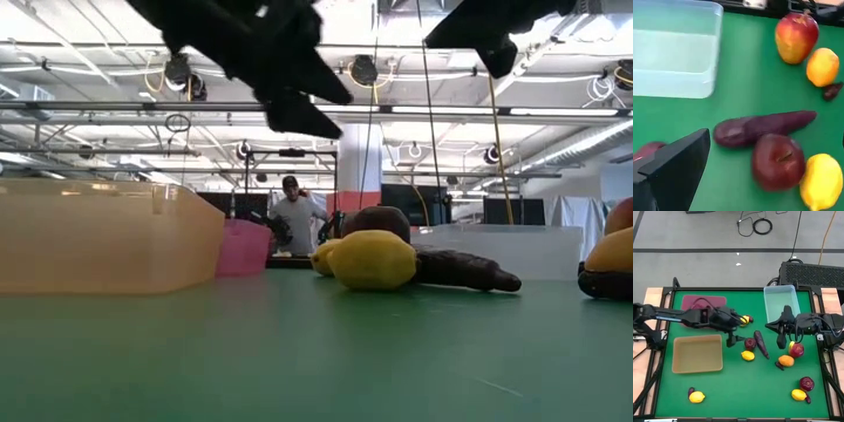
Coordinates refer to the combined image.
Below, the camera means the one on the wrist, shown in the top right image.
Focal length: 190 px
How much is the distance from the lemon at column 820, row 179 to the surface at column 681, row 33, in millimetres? About 383 millimetres
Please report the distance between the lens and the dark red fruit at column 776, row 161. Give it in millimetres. About 199 millimetres
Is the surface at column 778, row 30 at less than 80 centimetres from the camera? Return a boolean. True
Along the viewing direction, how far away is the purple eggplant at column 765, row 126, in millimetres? About 257 millimetres
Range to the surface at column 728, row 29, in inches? About 17.1 inches
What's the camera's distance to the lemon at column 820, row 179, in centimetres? About 21.4 centimetres
